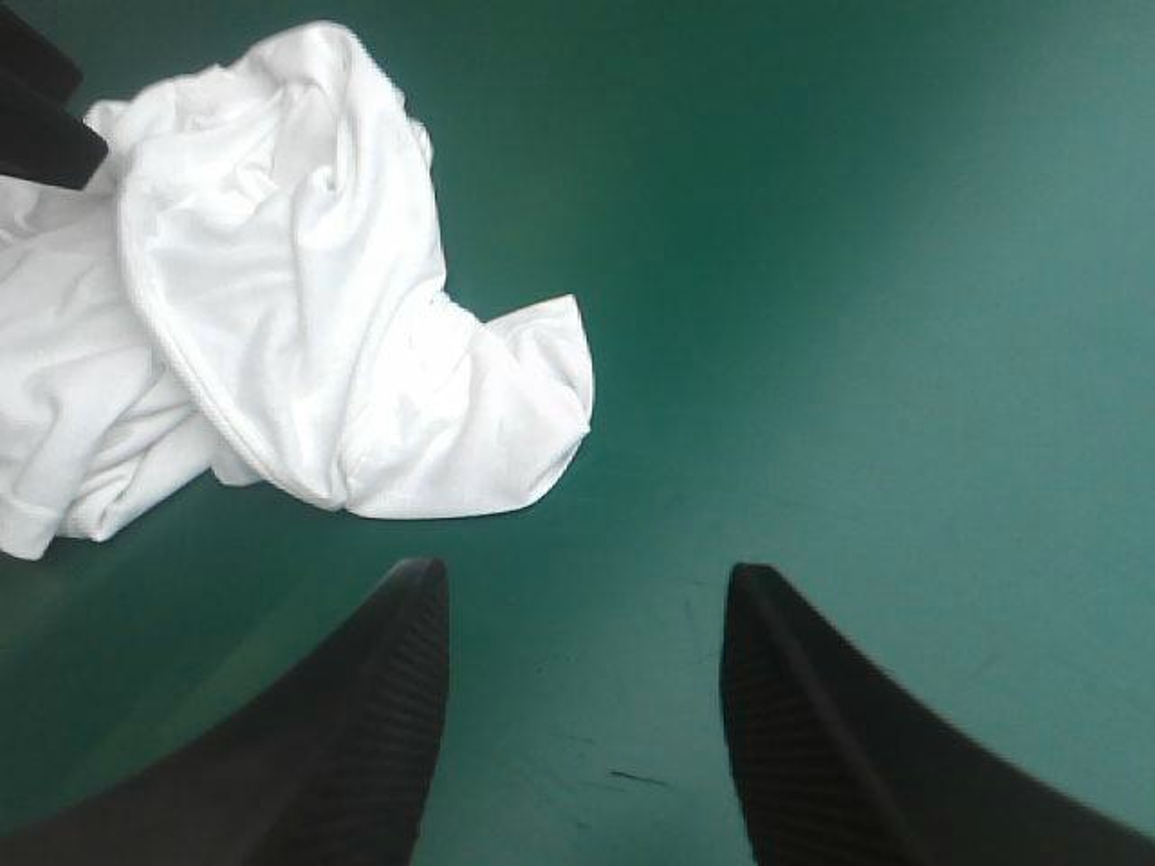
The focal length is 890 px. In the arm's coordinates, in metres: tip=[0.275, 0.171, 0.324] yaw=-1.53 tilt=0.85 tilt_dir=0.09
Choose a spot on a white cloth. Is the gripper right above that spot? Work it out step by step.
White cloth: pixel (235, 307)
Going straight down, the gripper lands at: (612, 782)
Error right in the picture: about -0.165 m
Error up in the picture: about 0.189 m
Picture right, in the arm's axes = (cos(yaw), sin(yaw)) = (cos(-1.53), sin(-1.53)) = (0.041, -0.999)
Picture up, in the arm's axes = (-sin(yaw), cos(yaw)) = (0.999, 0.041)
Move = error right * picture right + error up * picture up = -0.165 * (0.041, -0.999) + 0.189 * (0.999, 0.041) = (0.182, 0.173) m
New position = tip + move = (0.275, 0.171) + (0.182, 0.173) = (0.457, 0.344) m
Length of the move = sqrt(0.182^2 + 0.173^2) = 0.251 m
Lined up (within 0.02 m)? 0.251 >= 0.02, so no
